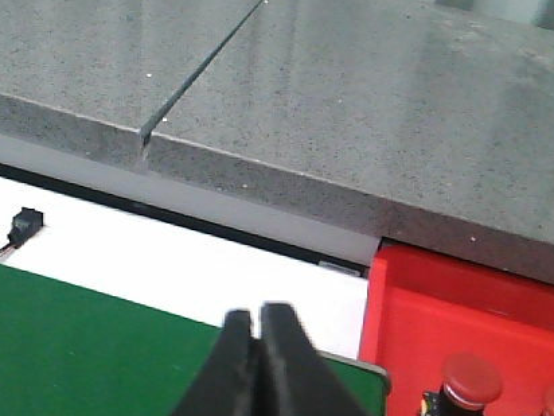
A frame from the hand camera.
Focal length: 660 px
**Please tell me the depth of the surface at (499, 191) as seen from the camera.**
59.8 cm.

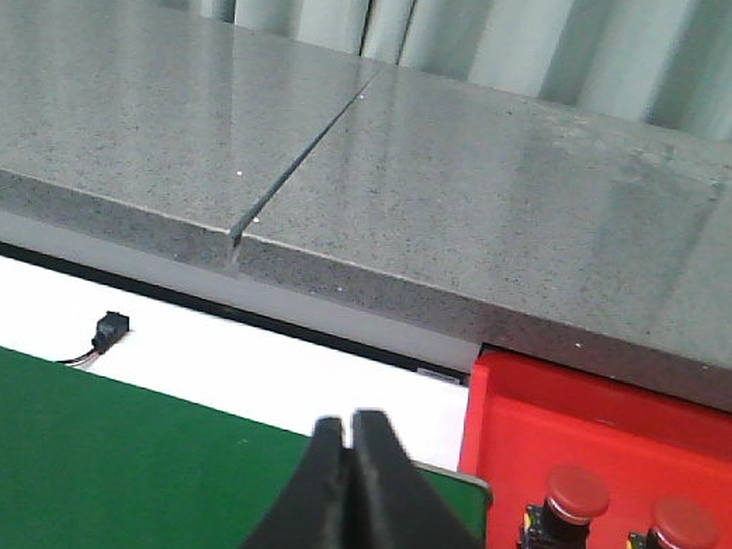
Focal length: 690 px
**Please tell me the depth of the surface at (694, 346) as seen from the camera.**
55.4 cm.

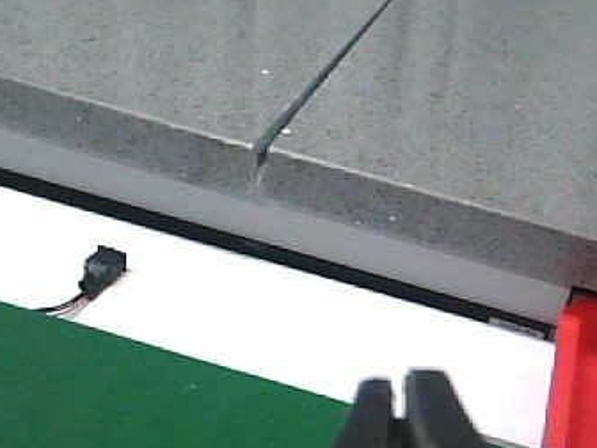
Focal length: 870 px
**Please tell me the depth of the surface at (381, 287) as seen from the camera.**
62.0 cm.

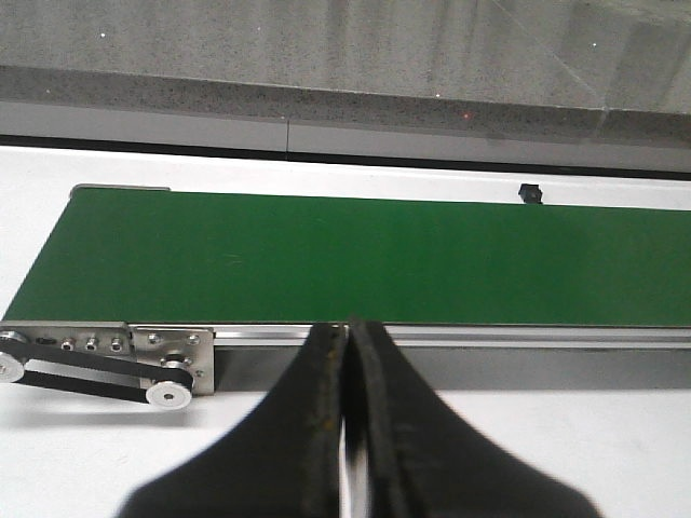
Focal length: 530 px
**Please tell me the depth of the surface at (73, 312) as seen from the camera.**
34.1 cm.

